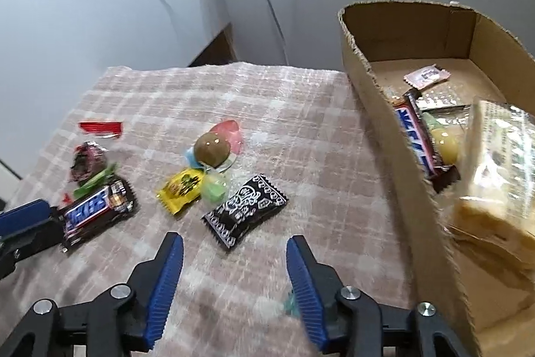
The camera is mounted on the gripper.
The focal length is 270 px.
- For a person standing where the camera is and facing the same way, which hand, left or right, is nearer to the cardboard box @ (391, 39)?
= right
- Moving the center of a region of interest from the black candy packet @ (258, 198) over to the thin pink packet @ (425, 76), is the horizontal move to the left or right?
= right
- If the image is given a quarter turn clockwise, would the black candy packet @ (258, 198) end up below or above the thin pink packet @ (425, 76)?
= above
